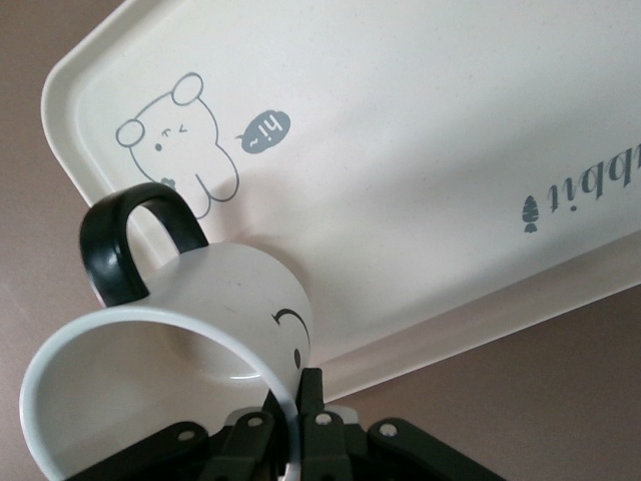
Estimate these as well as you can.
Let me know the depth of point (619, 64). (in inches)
Approx. 6.1 inches.
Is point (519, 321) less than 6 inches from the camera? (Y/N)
N.
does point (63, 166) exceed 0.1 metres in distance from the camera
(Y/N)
Y.
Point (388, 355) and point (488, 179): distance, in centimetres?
Approx. 10.1 centimetres.
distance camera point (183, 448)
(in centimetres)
Approx. 10.4 centimetres.
